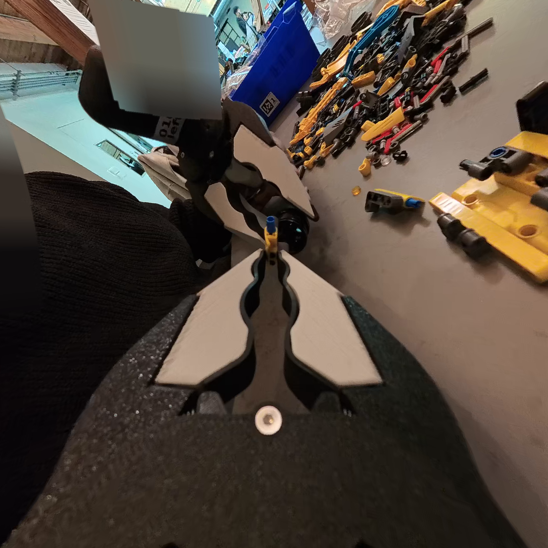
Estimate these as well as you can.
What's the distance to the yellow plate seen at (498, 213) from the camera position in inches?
4.3
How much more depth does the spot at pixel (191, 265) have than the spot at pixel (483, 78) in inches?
6.6
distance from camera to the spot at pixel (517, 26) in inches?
6.4
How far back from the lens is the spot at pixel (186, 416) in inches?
2.1
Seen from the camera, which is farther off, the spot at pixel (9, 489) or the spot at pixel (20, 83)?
spot at pixel (20, 83)
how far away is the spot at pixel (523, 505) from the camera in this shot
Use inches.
2.9
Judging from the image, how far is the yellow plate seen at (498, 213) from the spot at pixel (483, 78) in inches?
5.1
